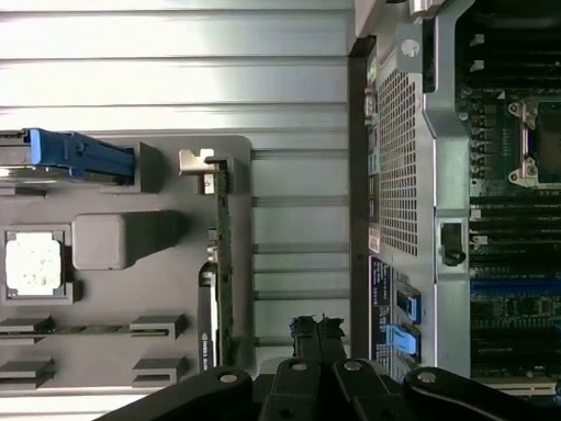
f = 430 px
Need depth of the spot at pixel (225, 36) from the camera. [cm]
36.4
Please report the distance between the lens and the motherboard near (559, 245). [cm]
34.5
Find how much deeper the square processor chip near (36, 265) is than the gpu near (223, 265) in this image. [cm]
4.9
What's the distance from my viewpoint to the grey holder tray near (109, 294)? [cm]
36.5
